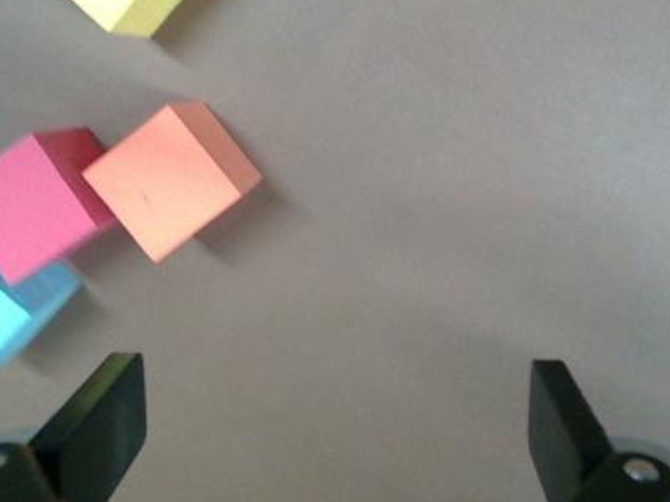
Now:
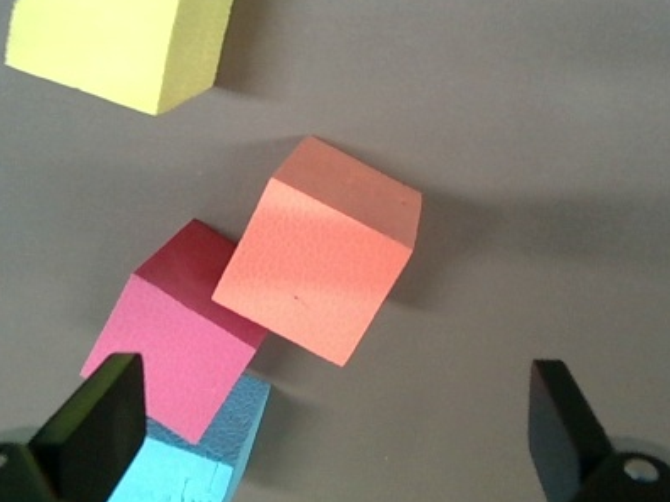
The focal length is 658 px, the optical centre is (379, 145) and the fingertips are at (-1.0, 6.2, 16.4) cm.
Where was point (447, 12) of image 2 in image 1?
[331, 60]
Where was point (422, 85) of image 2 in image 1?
[294, 100]
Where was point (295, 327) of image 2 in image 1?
[134, 219]
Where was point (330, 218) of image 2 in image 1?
[195, 150]
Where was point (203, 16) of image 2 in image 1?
out of view
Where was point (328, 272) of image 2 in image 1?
[176, 186]
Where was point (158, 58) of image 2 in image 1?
out of view
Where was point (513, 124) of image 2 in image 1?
[342, 152]
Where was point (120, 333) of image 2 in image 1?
out of view
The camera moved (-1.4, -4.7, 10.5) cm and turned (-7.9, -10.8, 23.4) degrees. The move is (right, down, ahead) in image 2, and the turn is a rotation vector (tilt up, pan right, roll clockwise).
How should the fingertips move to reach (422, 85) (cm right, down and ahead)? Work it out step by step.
Match in image 1: (294, 100)
Lens distortion: small
Corrected for the turn = (294, 100) rotated by (7.9, 10.8, -23.4) degrees = (386, 23)
Shift in y = 23 − 85 = -62 px
Pixels from centre = 23 − 145 = -122 px
Depth = (focal length × move down − pixels from centre × move ahead) / shift = (658 × (-4.7) − (-122) × 10.5) / (-62) = (-3092.6 − (-1281)) / (-62) = -1811.6 / (-62) = 29.2 cm
Right of the camera = (x − centre x) × depth / focal length = (422 − 379) × 29.2 / 658 = 1.9 cm
Down from the camera = (y − centre y) × depth / focal length = (85 − 145) × 29.2 / 658 = -2.7 cm
From the fingertips = (right, down, depth) − fingertips = (1.9, -2.7, 29.2) − (-1.0, 6.2, 16.4) = (2.9, -8.9, 12.8) cm
Between the fingers? no
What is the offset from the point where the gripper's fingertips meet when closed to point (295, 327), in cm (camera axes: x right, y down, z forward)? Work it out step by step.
Match in image 1: (134, 219)
Lens distortion: small
Corrected for the turn = (134, 219) rotated by (7.9, 10.8, -23.4) degrees = (295, 190)
Shift in y = 190 − 327 = -137 px
Pixels from centre = 190 − 145 = 45 px
Depth = (focal length × move down − pixels from centre × move ahead) / shift = (658 × (-4.7) − 45 × 10.5) / (-137) = (-3092.6 − 472.5) / (-137) = -3565.1 / (-137) = 26.0 cm
Right of the camera = (x − centre x) × depth / focal length = (295 − 379) × 26.0 / 658 = -3.3 cm
Down from the camera = (y − centre y) × depth / focal length = (327 − 145) × 26.0 / 658 = 7.2 cm
From the fingertips = (right, down, depth) − fingertips = (-3.3, 7.2, 26.0) − (-1.0, 6.2, 16.4) = (-2.3, 1.0, 9.6) cm
Between the fingers? no
